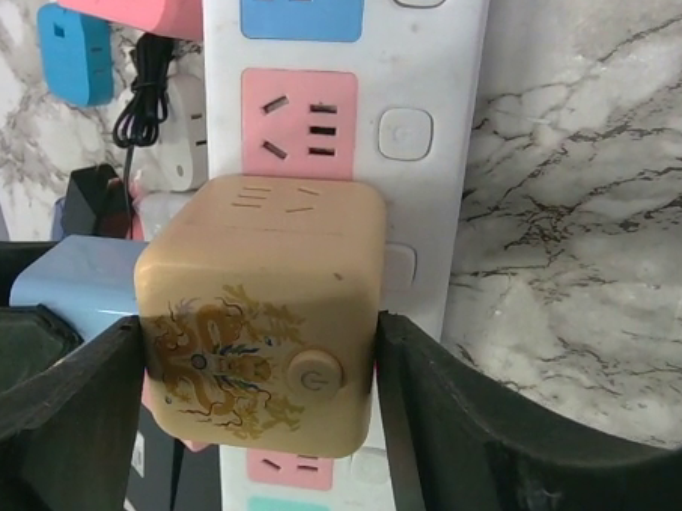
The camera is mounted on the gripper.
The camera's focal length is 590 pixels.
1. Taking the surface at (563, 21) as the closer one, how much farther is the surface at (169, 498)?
Around 9.2 in.
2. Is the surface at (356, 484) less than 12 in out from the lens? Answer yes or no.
Yes.
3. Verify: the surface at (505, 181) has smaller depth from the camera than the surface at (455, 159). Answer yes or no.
No.
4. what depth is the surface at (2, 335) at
Around 6.0 in.
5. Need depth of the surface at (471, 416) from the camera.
Around 3.3 in.
